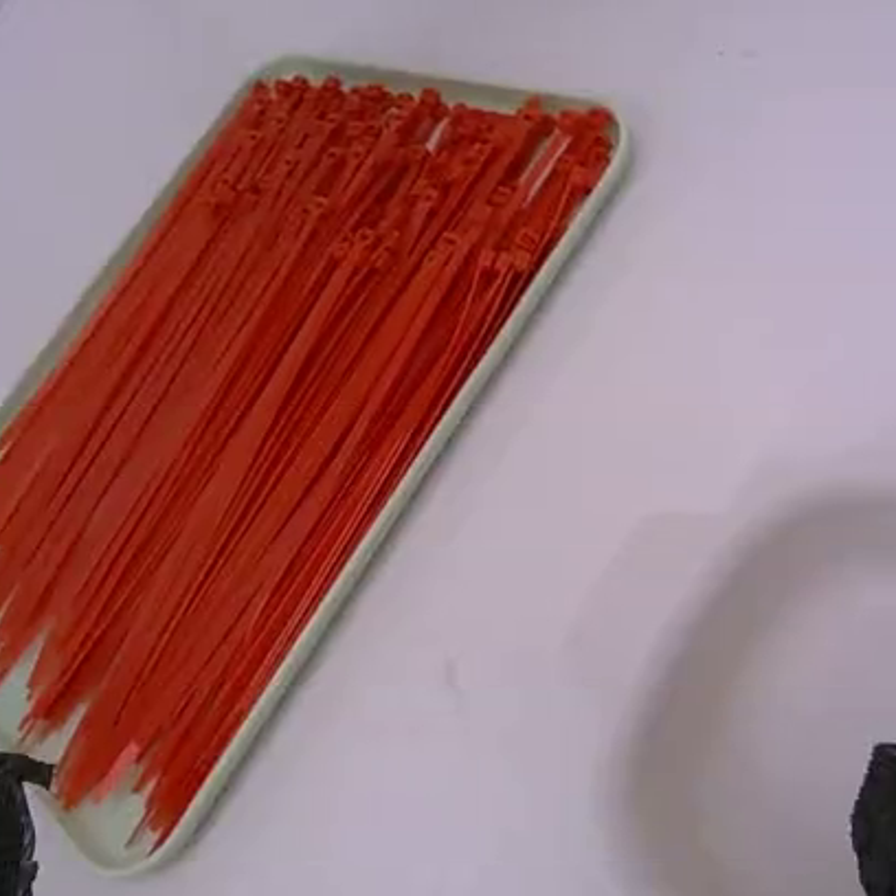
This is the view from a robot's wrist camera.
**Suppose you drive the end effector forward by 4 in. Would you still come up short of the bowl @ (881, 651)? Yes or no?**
yes

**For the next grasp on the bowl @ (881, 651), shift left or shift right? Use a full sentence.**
Relative to my fingers, the bowl @ (881, 651) is on my right.

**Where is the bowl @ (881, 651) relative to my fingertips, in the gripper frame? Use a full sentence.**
It's 4.9 in to the right, 3.1 in down and 5.2 in forward in the gripper's frame.

